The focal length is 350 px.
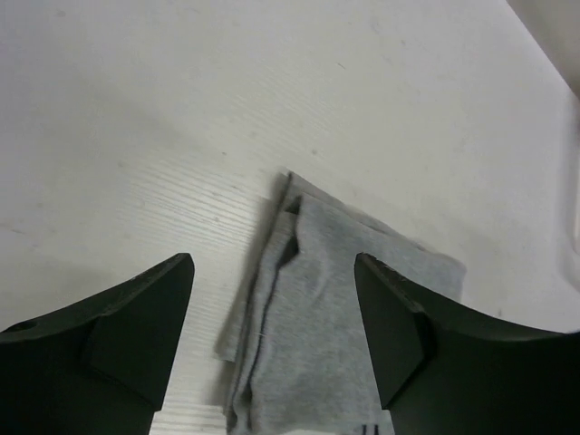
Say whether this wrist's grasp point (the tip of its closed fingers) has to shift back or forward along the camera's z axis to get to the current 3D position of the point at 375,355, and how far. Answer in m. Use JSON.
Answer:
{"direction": "back", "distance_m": 0.030}

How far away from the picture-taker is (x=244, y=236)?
24.8 centimetres

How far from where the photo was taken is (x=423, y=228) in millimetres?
358

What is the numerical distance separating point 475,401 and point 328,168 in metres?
0.245

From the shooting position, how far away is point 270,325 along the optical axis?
0.807ft

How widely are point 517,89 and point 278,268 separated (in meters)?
0.470

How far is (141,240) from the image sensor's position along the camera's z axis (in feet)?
0.692

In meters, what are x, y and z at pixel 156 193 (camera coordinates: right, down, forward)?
(-0.078, -0.018, 0.217)

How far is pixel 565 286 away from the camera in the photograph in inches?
21.75

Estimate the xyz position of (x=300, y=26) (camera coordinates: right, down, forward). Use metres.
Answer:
(0.014, -0.159, 0.285)

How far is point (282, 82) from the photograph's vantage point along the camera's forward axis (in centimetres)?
27.2

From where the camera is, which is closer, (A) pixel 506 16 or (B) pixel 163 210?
(B) pixel 163 210

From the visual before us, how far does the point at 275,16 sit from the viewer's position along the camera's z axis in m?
0.272

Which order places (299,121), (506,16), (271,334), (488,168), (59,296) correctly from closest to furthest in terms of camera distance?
(59,296)
(271,334)
(299,121)
(488,168)
(506,16)

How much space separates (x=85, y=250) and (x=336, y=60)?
0.809ft

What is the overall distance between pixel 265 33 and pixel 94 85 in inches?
5.21

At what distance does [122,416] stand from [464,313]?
3.46 inches

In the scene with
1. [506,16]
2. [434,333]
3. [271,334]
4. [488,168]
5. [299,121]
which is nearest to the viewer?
[434,333]

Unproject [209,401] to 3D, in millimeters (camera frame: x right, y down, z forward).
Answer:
(-48, 116, 228)

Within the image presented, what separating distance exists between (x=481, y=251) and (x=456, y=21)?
10.80 inches

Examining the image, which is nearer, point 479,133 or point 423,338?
point 423,338

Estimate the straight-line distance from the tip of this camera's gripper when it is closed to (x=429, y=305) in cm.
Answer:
7.4

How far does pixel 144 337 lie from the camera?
0.101 metres

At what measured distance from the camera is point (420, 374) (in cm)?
8.1

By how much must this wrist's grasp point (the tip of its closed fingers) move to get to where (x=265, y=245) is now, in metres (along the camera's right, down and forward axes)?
(-0.008, 0.000, 0.108)

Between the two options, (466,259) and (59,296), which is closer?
(59,296)

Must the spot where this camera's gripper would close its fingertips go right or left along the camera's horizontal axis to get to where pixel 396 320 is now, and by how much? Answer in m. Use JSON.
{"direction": "right", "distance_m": 0.036}
